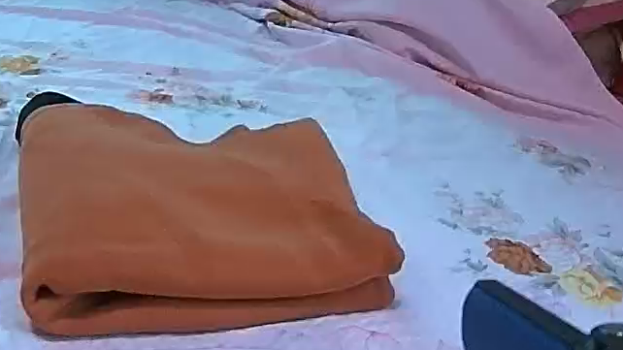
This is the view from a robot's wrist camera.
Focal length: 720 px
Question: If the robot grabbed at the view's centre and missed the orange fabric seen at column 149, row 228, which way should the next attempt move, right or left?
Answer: Left.

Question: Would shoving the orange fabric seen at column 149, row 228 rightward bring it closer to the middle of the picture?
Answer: Yes.

